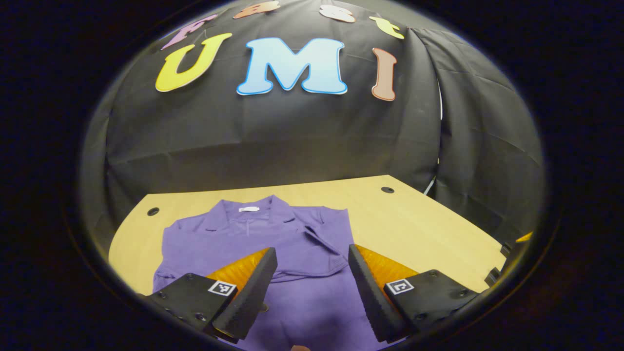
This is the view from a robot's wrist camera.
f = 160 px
Estimate the camera's range to the small white label at (248, 209). (Unit: millimetres)
Roughly 433mm

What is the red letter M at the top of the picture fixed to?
The letter M is blue, not red, and it is on the black cloth backdrop.

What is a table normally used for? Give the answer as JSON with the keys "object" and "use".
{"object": "table", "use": "holding things on a flat surface for working or eating"}

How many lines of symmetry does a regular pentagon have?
A regular pentagon has five lines of symmetry.

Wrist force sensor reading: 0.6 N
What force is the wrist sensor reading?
0.6 N

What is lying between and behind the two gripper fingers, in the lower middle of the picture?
A purple collared shirt

How far is the pale wooden table at (414, 224) from where the picture was taken? (Unit: millimetres)
Roughly 360mm

